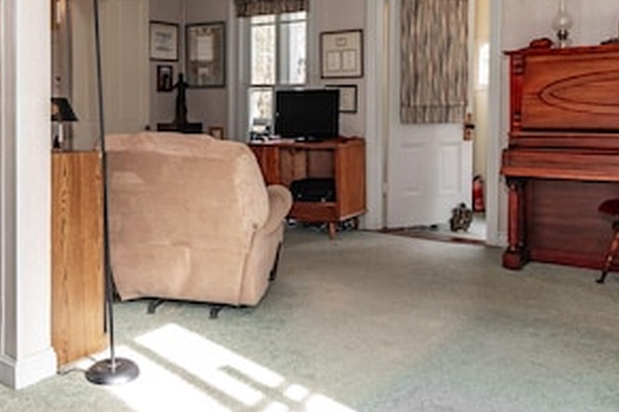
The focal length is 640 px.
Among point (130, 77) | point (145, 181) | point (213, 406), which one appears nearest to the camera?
point (213, 406)

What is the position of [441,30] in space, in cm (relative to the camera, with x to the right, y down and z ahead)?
(122, -168, 621)

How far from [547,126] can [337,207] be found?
5.96ft

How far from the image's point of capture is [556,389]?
2.87 metres

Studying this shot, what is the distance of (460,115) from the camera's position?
6481mm

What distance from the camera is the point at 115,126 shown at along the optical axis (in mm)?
5833

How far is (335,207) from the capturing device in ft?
18.7

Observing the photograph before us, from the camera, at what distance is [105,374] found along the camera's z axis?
2.66m

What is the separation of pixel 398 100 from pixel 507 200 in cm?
140

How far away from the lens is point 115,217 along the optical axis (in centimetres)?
344

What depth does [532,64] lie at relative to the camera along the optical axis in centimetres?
465

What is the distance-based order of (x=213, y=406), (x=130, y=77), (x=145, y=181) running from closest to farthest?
(x=213, y=406) → (x=145, y=181) → (x=130, y=77)

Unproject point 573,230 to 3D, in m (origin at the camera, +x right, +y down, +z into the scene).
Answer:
(1.81, 0.14, 4.96)

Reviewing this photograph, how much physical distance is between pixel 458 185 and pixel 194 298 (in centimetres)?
382

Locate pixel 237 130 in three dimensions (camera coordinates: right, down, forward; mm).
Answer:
(-783, -806, 6716)

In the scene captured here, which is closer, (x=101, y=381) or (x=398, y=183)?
(x=101, y=381)

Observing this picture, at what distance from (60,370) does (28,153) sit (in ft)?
3.10

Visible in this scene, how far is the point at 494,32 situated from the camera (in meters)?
5.27

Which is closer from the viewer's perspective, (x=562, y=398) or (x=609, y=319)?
(x=562, y=398)

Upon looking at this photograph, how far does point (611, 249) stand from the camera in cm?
438

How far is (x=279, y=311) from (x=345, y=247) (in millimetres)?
1751

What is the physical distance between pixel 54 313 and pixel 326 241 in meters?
3.09

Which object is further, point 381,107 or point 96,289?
point 381,107
